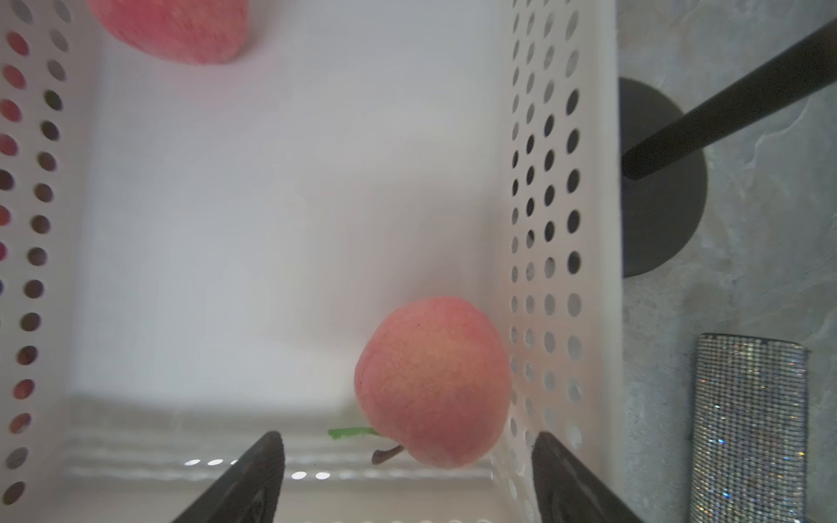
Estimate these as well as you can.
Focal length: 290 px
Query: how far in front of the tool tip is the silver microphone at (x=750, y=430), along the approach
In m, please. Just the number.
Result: 0.040
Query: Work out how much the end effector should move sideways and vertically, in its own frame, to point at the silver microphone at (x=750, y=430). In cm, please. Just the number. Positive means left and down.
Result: [-17.5, 4.5]
